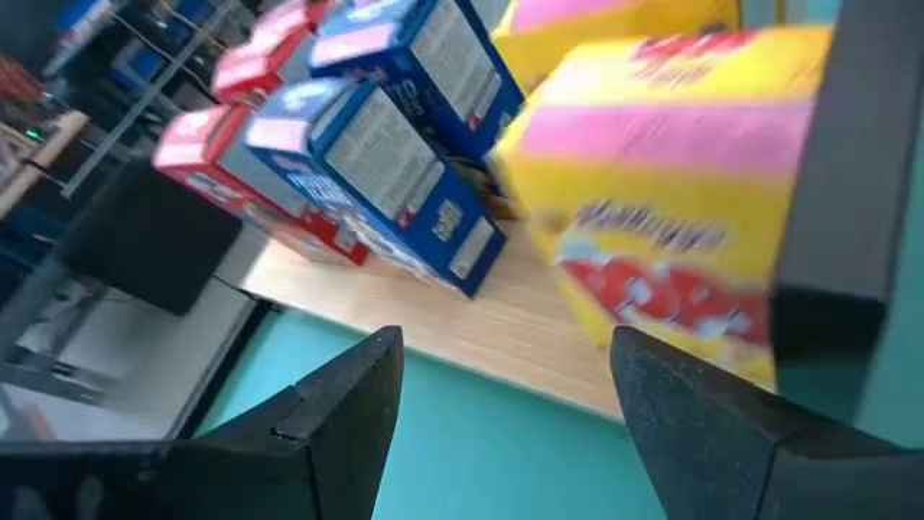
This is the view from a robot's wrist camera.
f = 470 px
Of the right or left border of the picture, which does the yellow box at pixel (650, 149) sit away from?
A. right
B. left
Answer:
B. left
If the left half of the photo were blacked out, could you still see the part of the yellow box at pixel (650, 149)?
A. yes
B. no
Answer:
A. yes
